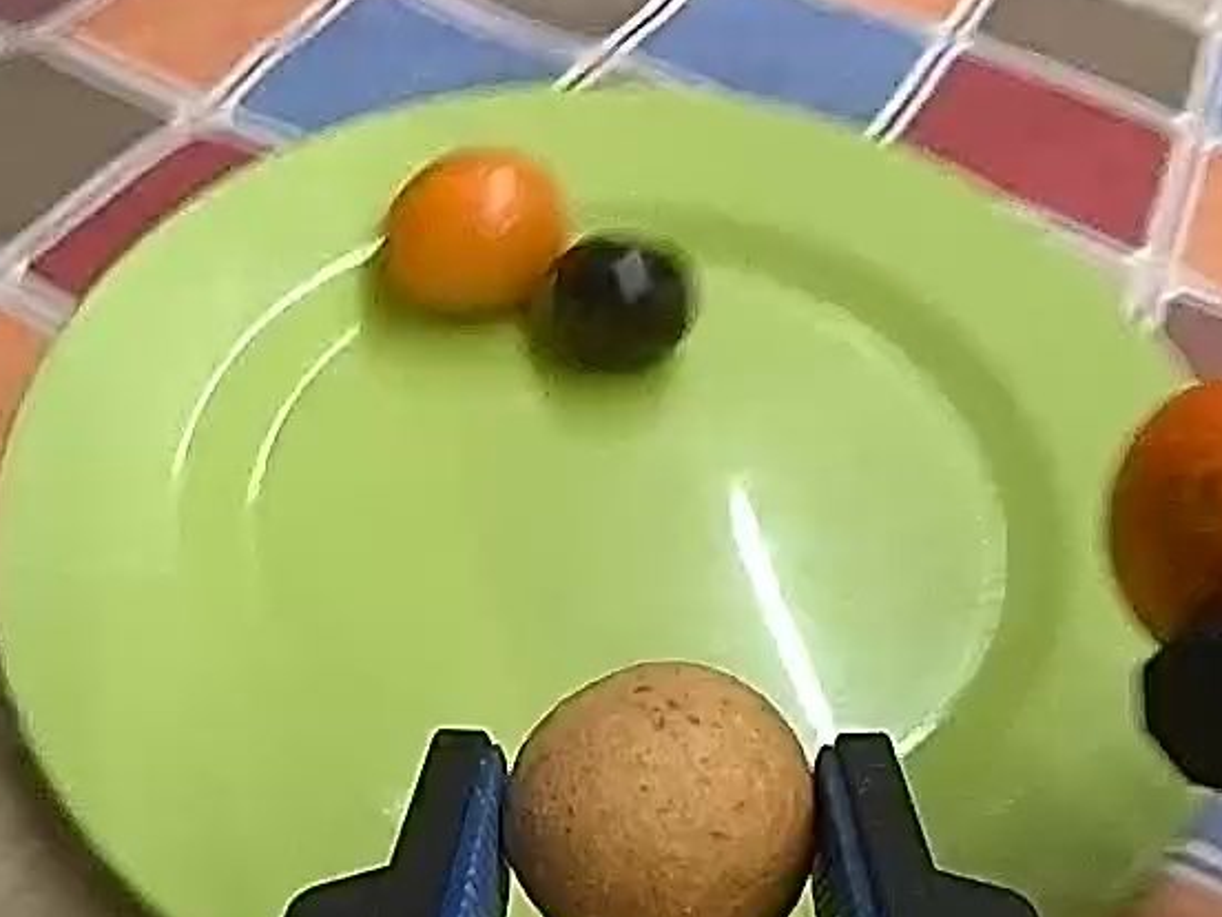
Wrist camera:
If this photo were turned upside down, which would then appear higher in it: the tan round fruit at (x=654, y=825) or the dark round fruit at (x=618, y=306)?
the tan round fruit

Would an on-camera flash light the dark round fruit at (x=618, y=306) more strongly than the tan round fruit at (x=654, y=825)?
no

